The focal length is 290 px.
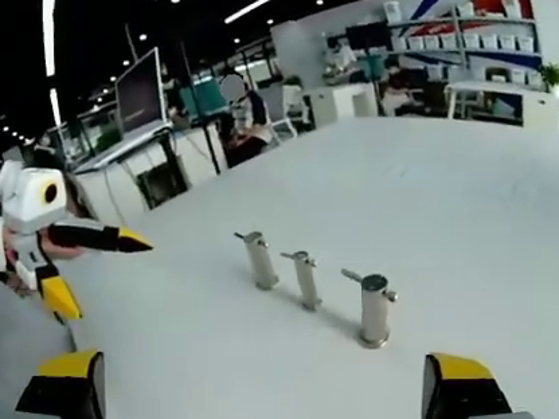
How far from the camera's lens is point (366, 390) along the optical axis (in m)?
0.17

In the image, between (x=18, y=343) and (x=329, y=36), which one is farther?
(x=329, y=36)

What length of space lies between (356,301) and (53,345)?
366 millimetres

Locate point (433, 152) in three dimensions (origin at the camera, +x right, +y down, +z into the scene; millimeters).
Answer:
(361, -137, 590)

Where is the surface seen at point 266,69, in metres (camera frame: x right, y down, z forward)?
(-0.198, -2.880, 5.350)

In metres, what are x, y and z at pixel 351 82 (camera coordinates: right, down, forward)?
(1.168, -2.011, 4.119)

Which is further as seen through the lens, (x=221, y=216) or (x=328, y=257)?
(x=221, y=216)

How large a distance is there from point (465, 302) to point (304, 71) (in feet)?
19.16

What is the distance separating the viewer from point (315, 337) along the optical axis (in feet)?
0.75

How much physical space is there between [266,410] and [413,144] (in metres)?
0.69

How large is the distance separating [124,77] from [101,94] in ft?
14.65

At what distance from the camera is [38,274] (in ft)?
0.59

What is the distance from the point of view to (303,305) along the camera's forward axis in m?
0.27

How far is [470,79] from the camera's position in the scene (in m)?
3.69

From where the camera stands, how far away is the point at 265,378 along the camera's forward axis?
0.658ft

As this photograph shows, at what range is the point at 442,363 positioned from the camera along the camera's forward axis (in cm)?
8.1

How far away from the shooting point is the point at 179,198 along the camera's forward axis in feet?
2.24

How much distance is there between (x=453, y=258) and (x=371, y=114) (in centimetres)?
401.0

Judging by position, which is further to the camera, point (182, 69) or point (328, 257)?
point (182, 69)

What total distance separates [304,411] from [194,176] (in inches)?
89.30

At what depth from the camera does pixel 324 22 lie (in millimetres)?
4857

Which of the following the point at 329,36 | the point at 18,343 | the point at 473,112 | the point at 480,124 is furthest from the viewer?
the point at 329,36

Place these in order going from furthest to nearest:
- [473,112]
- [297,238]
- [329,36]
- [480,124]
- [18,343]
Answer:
[329,36], [473,112], [480,124], [297,238], [18,343]
